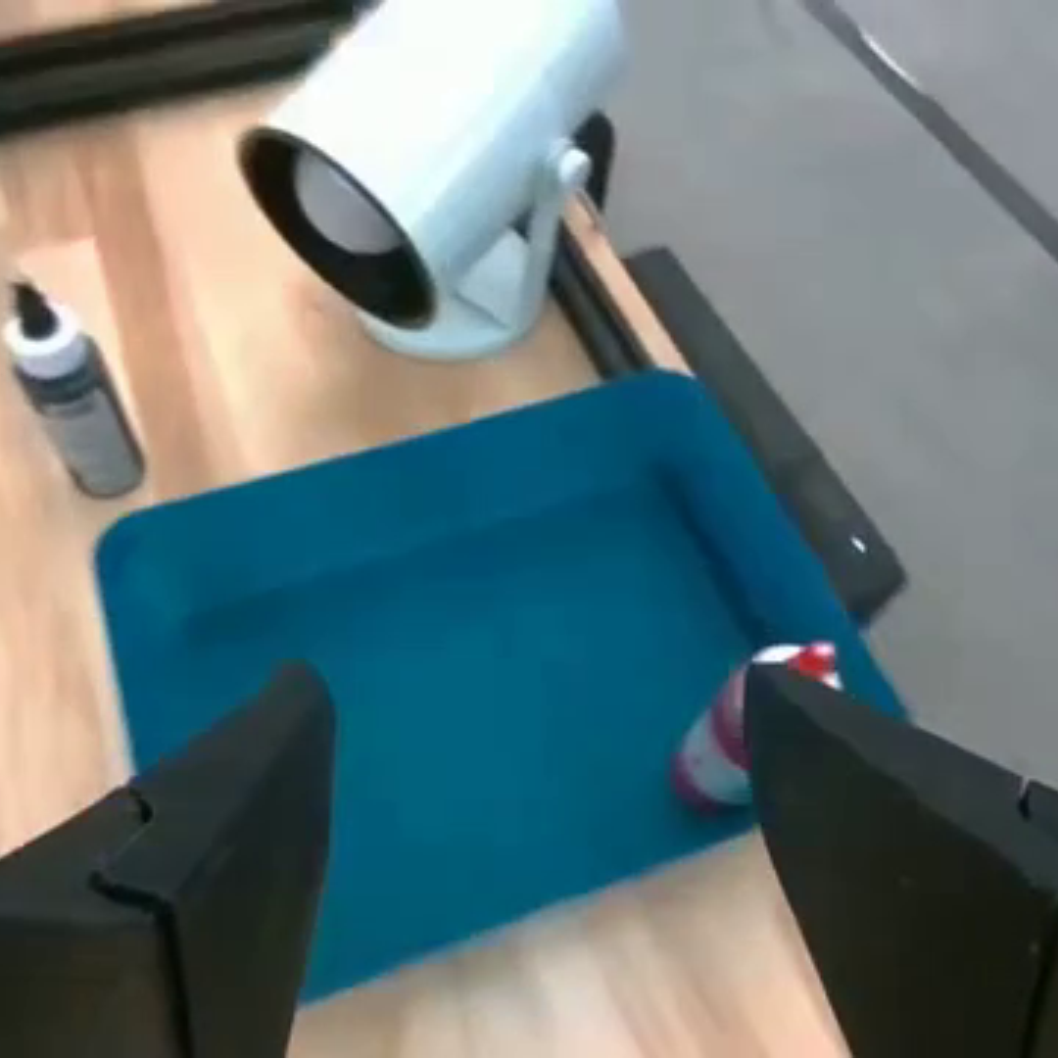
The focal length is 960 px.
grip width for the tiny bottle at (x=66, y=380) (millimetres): 32
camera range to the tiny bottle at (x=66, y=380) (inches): 15
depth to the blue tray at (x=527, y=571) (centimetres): 43
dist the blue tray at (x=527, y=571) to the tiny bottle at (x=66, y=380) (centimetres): 21
